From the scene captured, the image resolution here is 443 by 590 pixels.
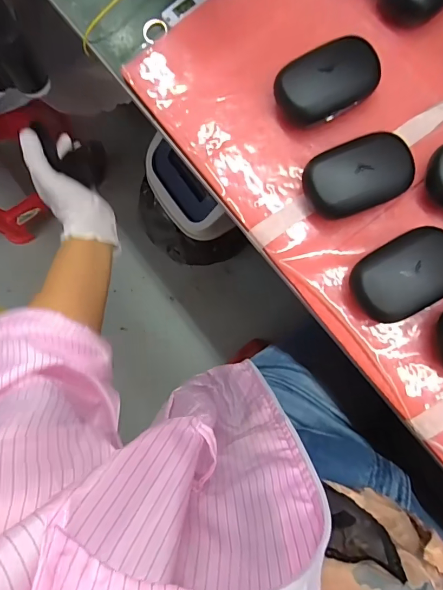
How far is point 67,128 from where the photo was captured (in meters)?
1.087

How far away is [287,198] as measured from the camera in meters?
0.357

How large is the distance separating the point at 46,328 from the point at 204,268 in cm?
75.6

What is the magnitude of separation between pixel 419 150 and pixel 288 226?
0.429 feet

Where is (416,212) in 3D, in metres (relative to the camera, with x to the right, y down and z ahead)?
(0.165, -0.069, 0.343)

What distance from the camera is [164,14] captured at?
394 millimetres

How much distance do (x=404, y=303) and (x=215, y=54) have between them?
28.7 centimetres

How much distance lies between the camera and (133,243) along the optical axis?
3.741ft

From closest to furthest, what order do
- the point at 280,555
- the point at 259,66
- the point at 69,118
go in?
the point at 280,555 < the point at 259,66 < the point at 69,118

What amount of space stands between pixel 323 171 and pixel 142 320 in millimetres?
889

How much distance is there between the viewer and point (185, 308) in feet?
3.689

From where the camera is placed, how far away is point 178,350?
1128 millimetres

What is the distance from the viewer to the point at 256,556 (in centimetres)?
19.6

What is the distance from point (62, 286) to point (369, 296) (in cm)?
28.6

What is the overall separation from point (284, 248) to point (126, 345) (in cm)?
86.6

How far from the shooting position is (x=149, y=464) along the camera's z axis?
187 mm

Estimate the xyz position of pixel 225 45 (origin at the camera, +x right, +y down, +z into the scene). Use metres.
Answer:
(0.004, -0.238, 0.386)

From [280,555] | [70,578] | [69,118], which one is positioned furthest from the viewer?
[69,118]

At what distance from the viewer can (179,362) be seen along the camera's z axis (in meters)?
1.124

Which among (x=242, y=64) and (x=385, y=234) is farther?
(x=242, y=64)

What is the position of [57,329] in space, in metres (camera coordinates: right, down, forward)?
(-0.145, 0.030, 0.357)

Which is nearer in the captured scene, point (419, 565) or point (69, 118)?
point (419, 565)

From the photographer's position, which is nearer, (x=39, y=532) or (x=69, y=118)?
(x=39, y=532)
